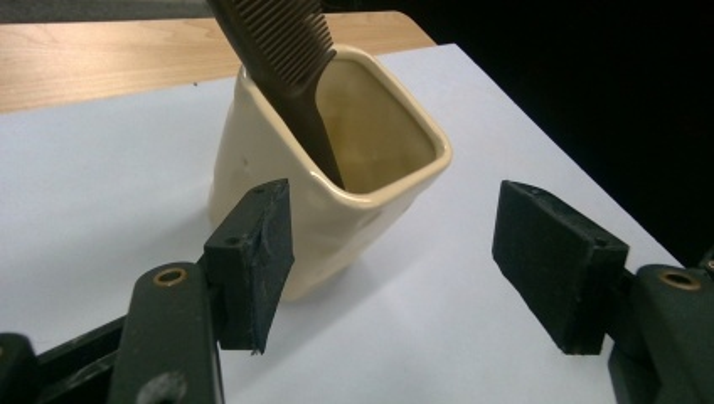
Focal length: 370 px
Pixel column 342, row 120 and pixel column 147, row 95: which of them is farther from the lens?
pixel column 147, row 95

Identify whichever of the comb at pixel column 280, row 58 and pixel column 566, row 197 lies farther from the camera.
pixel column 566, row 197

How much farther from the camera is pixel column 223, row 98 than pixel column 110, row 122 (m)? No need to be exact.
0.05

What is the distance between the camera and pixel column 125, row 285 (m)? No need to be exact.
0.18

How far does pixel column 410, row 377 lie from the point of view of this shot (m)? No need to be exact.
0.22

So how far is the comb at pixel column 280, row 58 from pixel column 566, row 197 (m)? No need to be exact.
0.40

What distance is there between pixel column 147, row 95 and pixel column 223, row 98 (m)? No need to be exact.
0.05

